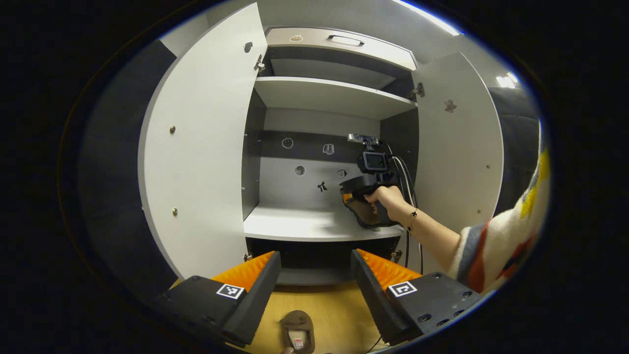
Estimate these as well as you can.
Please report the distance between the lens and the point at <232, 154>. (in inches)
Answer:
11.3
Please report the distance between the lens and the point at <280, 101>. (in inches)
Answer:
19.6
Please report the distance between the lens and the point at <210, 85>. (in inches)
Answer:
5.8
Please report the distance between the lens and the point at <370, 115>. (in inches)
Answer:
22.2
Please report the distance between the lens and the point at <238, 73>. (in inches)
Answer:
8.2
